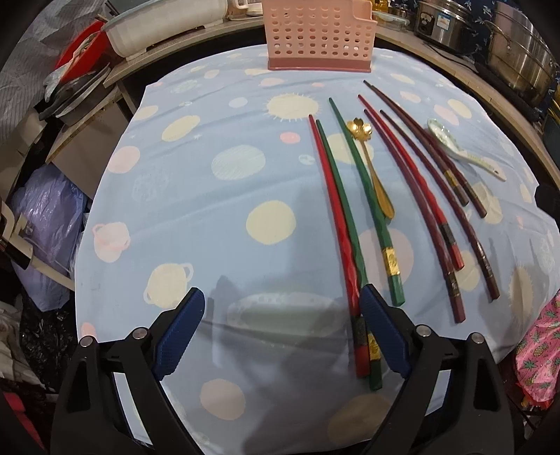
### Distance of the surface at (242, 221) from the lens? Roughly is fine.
Around 16 centimetres

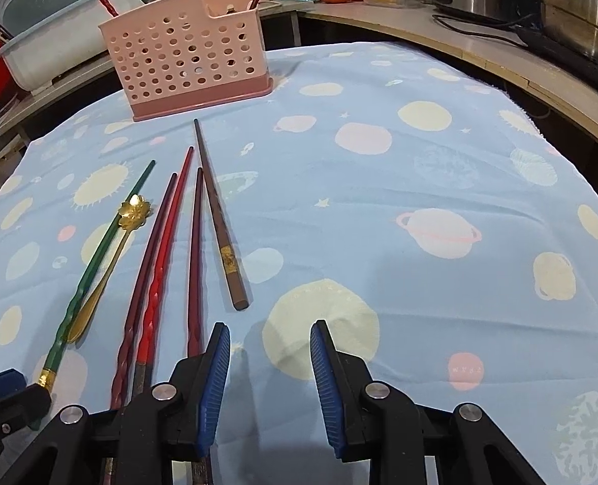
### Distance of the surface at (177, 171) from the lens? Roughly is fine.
Around 25 centimetres

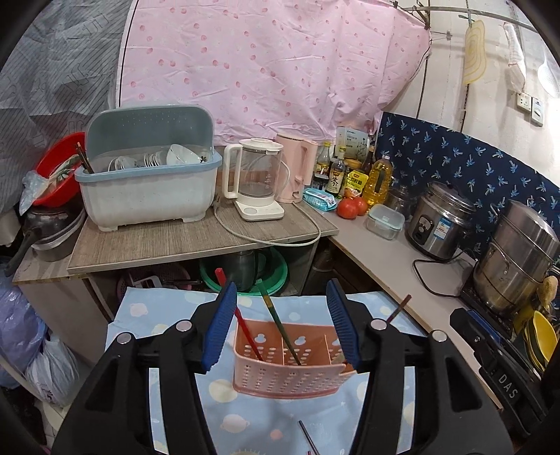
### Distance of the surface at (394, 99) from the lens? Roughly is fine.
Around 99 centimetres

